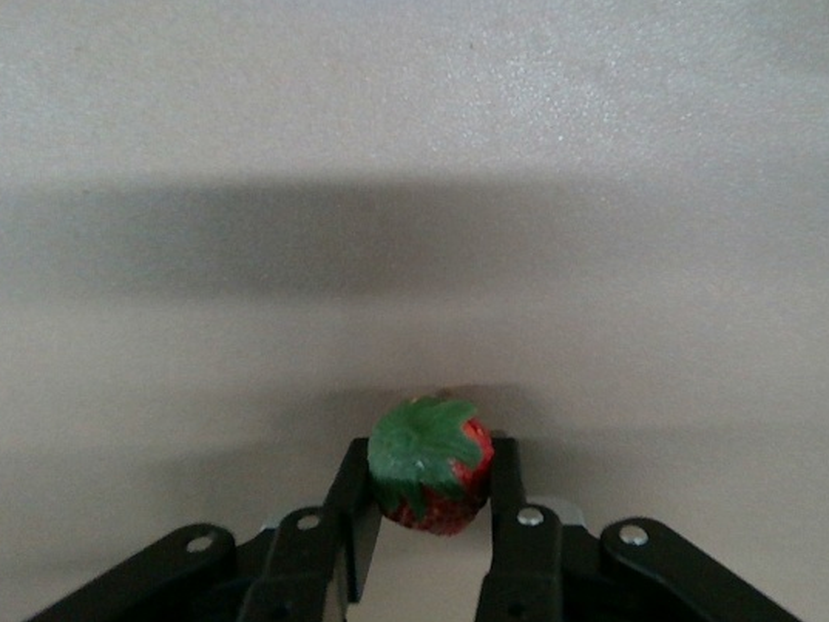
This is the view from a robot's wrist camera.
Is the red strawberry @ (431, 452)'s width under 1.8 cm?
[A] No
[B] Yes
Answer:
A
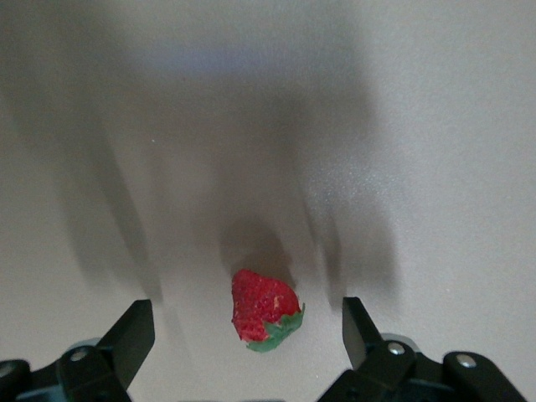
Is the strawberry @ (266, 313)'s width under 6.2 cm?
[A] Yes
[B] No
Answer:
A
